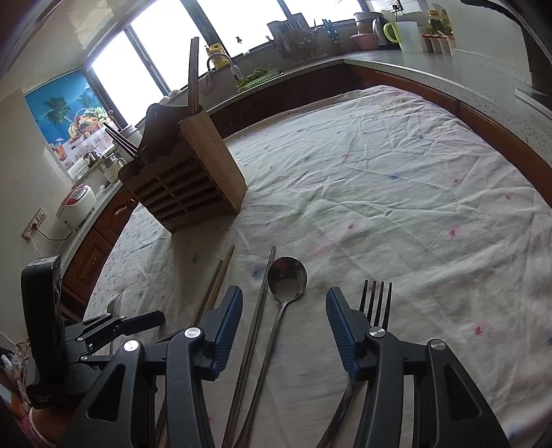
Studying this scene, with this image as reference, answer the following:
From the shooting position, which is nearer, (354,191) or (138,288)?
(354,191)

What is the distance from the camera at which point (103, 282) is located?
348 millimetres

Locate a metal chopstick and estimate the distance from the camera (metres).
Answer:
(258, 311), 0.166 metres

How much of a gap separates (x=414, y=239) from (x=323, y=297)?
0.285ft

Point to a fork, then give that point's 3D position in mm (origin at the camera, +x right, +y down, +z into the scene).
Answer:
(378, 306), at (69, 55, 126)

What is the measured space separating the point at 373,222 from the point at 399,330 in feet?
0.319

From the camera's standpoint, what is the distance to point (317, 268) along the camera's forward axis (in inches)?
6.78

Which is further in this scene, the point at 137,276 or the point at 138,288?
the point at 137,276

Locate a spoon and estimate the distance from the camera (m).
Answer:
(287, 277), 0.167 m

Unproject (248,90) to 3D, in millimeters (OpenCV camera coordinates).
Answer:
(-157, -756, 1050)

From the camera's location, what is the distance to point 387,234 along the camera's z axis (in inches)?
6.42

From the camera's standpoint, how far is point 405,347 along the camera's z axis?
0.068 m

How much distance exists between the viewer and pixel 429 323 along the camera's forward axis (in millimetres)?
102

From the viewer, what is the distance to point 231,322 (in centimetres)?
8.6

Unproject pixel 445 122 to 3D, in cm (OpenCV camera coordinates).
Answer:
(25.4, -15.9, 22.7)

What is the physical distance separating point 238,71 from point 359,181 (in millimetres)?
1580

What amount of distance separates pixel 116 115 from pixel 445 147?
2724mm

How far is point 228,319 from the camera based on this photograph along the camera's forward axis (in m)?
0.082

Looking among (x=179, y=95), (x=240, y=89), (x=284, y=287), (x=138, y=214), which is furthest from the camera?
(x=179, y=95)

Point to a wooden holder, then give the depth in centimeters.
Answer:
[194, 181], 24.9 centimeters

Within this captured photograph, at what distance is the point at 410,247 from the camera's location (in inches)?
5.72
